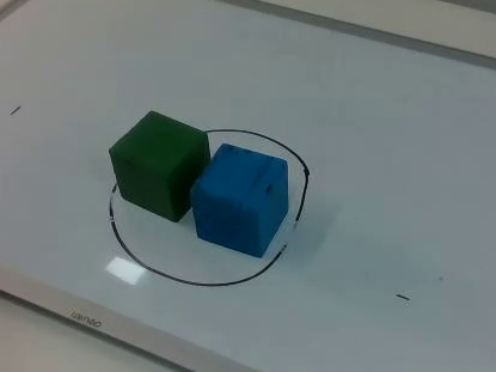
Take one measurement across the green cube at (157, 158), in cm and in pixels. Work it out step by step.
Real size ≈ 6.5 cm
Edge pixels: (138, 205), (173, 120)
Size in the image = √((173 - 138)² + (205 - 120)²) = 92 px
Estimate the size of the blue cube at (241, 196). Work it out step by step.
Real size ≈ 6.8 cm
Edge pixels: (224, 247), (256, 152)
Size in the image = √((256 - 224)² + (247 - 152)²) = 100 px
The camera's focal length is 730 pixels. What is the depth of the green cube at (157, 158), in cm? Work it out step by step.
Depth = focal length × real size / size in the image = 730 × 6.5 / 92 = 51.6 cm
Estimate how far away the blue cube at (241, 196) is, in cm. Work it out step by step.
Depth = focal length × real size / size in the image = 730 × 6.8 / 100 = 49.6 cm
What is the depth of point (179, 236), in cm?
51.2
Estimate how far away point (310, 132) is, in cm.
58.3
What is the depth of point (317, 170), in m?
0.554
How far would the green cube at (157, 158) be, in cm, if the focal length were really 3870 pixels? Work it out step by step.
Depth = focal length × real size / size in the image = 3870 × 6.5 / 92 = 273.4 cm
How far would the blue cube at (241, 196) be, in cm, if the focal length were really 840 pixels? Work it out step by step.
Depth = focal length × real size / size in the image = 840 × 6.8 / 100 = 57.1 cm
